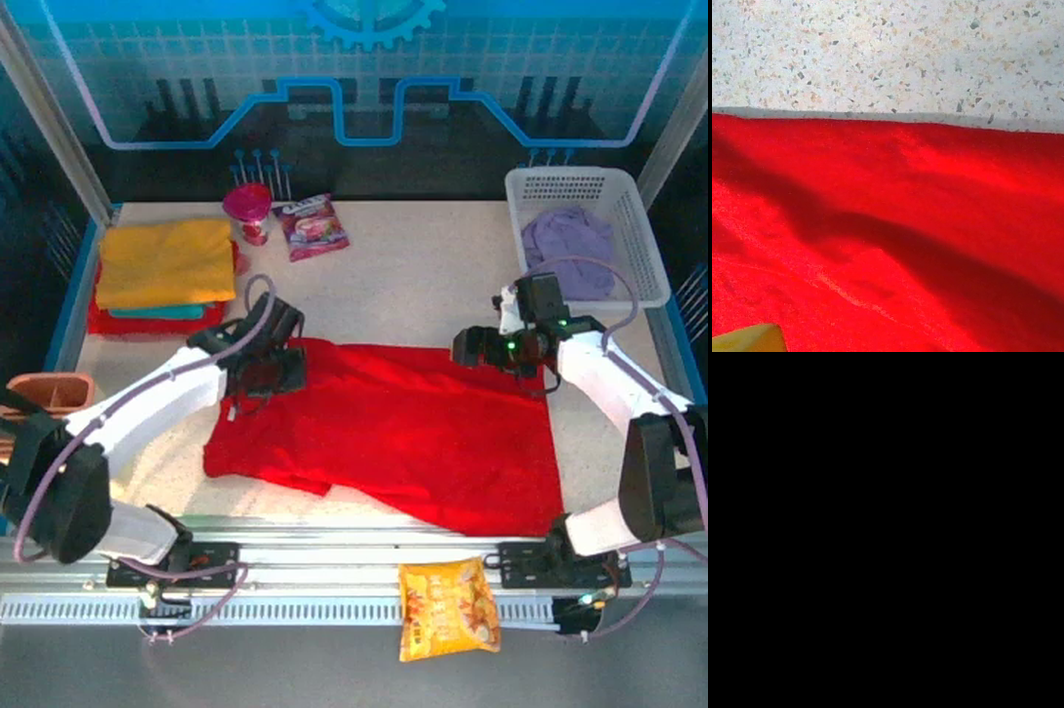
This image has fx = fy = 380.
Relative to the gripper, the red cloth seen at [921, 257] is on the left.
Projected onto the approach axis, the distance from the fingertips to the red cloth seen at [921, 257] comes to 3.0 in.
